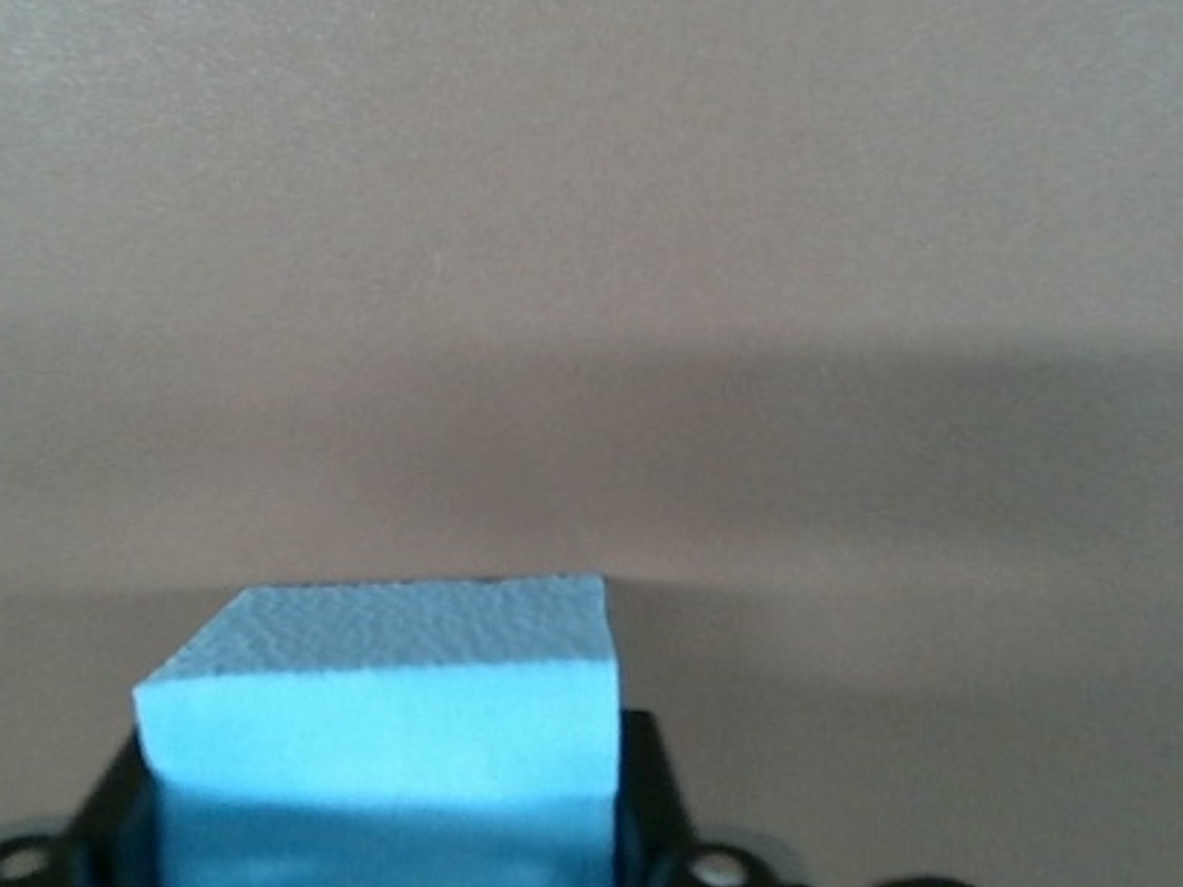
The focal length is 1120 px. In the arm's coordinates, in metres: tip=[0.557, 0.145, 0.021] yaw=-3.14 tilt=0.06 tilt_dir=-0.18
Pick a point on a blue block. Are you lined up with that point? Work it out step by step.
Blue block: at (381, 758)
Where the gripper would land: (408, 764)
Error right in the picture ≈ 0.000 m
Error up in the picture ≈ 0.015 m
Picture right, in the arm's axes = (cos(yaw), sin(yaw)) = (cos(-3.14), sin(-3.14)) = (-1.000, -0.002)
Picture up, in the arm's axes = (-sin(yaw), cos(yaw)) = (0.002, -1.000)
Move = error right × picture right + error up × picture up = 0.000 × (-1.000, -0.002) + 0.015 × (0.002, -1.000) = (0.000, -0.015) m
New position = tip + move = (0.557, 0.145) + (0.000, -0.015) = (0.557, 0.130) m
Length of the move = √(0.000² + (-0.015)²) = 0.015 m
Lined up (within 0.02 m)? 0.015 < 0.02, so yes
